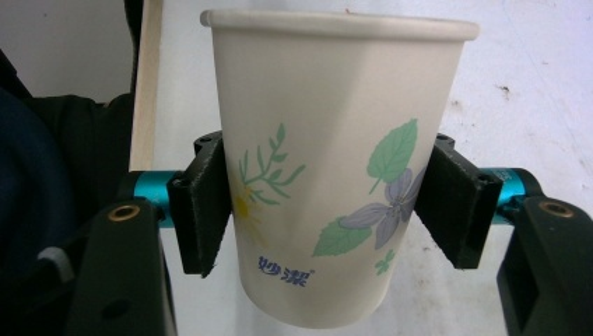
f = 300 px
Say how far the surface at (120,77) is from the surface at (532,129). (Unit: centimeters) about 100.8 centimeters
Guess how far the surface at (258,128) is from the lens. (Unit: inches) about 2.8 inches
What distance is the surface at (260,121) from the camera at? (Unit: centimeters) about 7.0 centimeters
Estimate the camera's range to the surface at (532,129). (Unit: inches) about 8.8 inches
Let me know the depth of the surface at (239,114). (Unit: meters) about 0.073 meters
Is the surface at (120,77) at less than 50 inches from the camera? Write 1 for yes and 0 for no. 1
